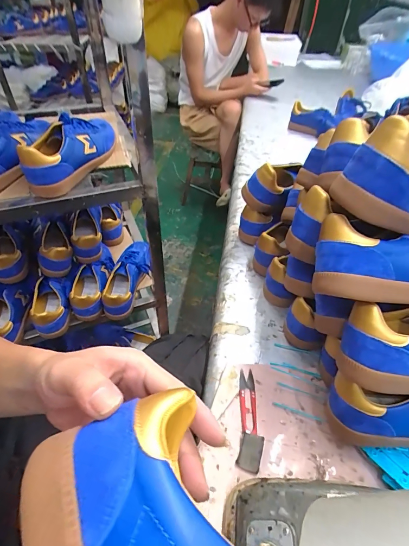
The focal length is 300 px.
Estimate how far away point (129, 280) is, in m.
0.822
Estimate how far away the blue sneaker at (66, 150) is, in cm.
60.3
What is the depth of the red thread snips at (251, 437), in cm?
42.7
